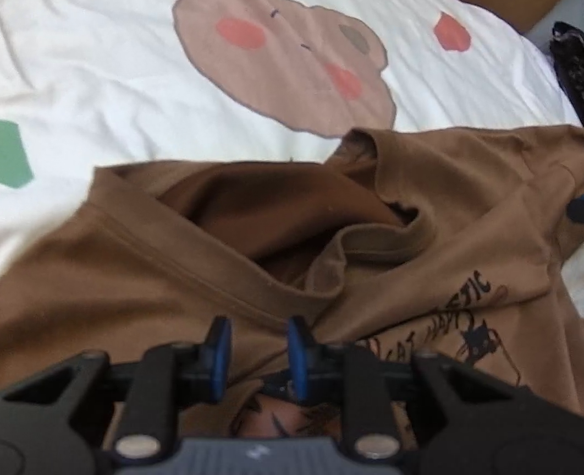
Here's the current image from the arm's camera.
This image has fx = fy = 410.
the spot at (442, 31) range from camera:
36.6cm.
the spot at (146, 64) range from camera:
21.9cm.
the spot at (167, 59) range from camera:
22.5cm.
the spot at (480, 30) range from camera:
39.8cm.
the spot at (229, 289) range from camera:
17.1cm.
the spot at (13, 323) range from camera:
13.1cm.
